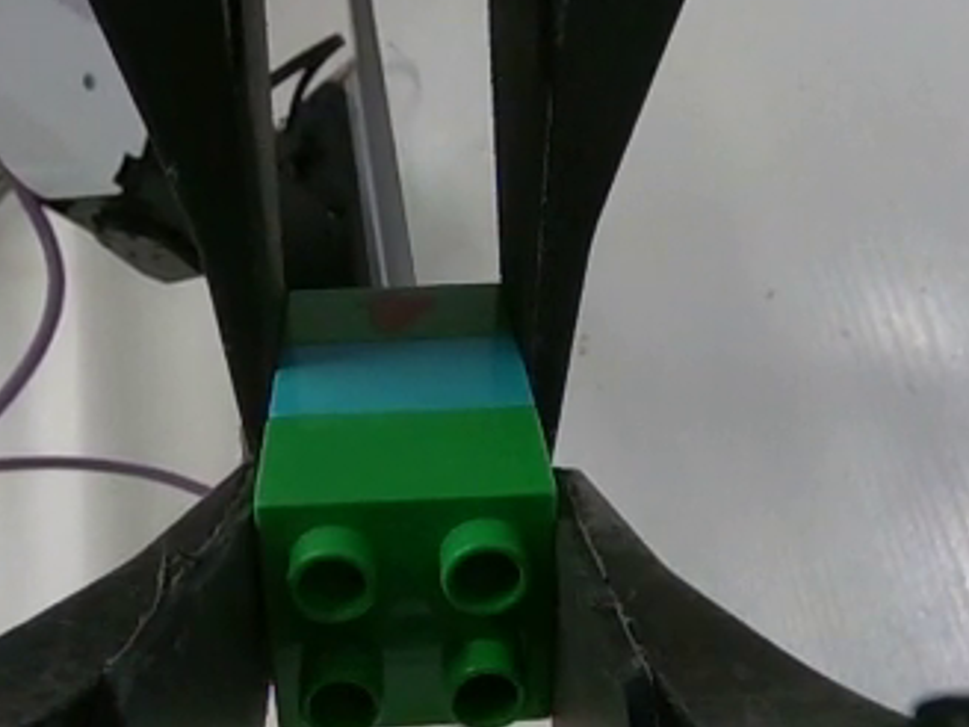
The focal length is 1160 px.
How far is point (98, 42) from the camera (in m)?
0.457
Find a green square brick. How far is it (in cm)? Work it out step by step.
Location: (409, 524)
Edge pixels: (402, 415), (416, 722)
Apparent size = √((416 − 402)² + (722 − 415)²) = 307 px
Actual size ≈ 3.5 cm
Distance from the camera = focal length × actual size ÷ apparent size = 1160 × 3.5 ÷ 307 = 13.2 cm
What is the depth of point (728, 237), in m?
0.425
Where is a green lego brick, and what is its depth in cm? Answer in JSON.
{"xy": [435, 311], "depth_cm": 15.9}
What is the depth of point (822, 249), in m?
0.395
